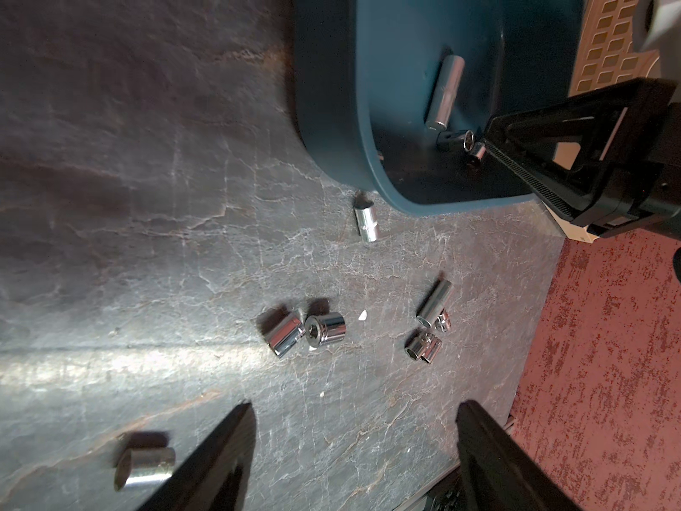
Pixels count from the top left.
Is the strip of image to the left of the long silver socket at <445, 89> wider than the strip to its right?
Answer: yes
Which direction, right or left, in the image should the short socket at <284, 336> be carried to place it onto the long silver socket at <445, 89>?
Answer: right
